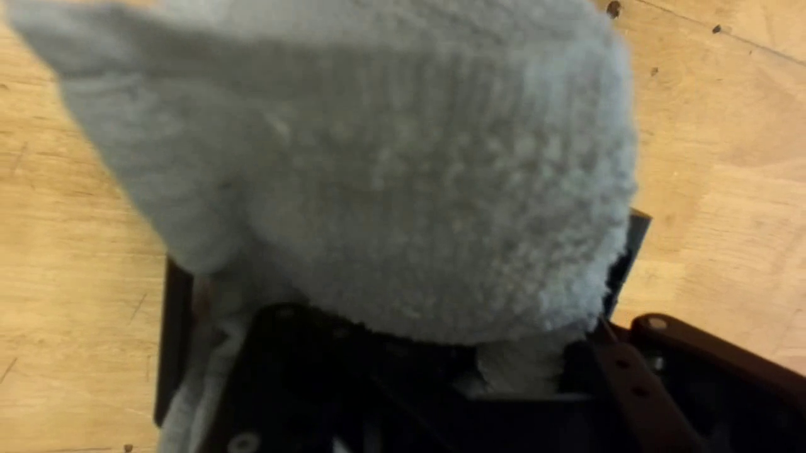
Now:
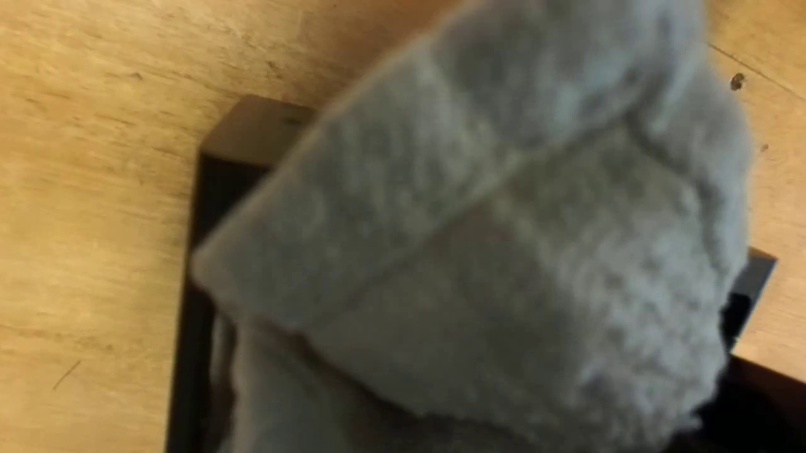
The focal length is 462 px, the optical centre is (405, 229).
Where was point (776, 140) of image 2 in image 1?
[665, 62]
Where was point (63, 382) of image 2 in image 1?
[6, 378]
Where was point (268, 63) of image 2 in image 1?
hidden
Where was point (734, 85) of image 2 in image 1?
[612, 14]
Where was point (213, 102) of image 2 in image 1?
hidden
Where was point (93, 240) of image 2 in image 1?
[1, 246]
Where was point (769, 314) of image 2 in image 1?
[690, 232]
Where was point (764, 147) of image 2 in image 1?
[654, 71]
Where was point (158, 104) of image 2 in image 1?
[31, 109]
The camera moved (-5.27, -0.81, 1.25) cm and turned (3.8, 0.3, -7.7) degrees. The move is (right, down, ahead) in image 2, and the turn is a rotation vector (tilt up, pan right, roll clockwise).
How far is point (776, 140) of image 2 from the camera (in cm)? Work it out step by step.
Match in image 1: (665, 62)
Lens distortion: small
Corrected for the turn = (665, 62) rotated by (-3.8, -0.3, 7.7) degrees = (675, 131)
Parallax in x = 675 − 776 = -101 px
Pixels from centre = 675 − 405 = 270 px
Depth = (focal length × move right − pixels from centre × move ahead) / parallax = (462 × (-5.27) − 270 × 1.25) / (-101) = (-2434.74 − 337.5) / (-101) = -2772.24 / (-101) = 27.4 cm
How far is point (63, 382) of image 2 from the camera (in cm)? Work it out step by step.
Match in image 1: (6, 378)
Lens distortion: small
Corrected for the turn = (6, 378) rotated by (-3.8, -0.3, 7.7) degrees = (-25, 356)
Parallax in x = -25 − 63 = -88 px
Pixels from centre = -25 − 405 = -430 px
Depth = (focal length × move right − pixels from centre × move ahead) / parallax = (462 × (-5.27) − (-430) × 1.25) / (-88) = (-2434.74 − (-537.5)) / (-88) = -1897.24 / (-88) = 21.6 cm
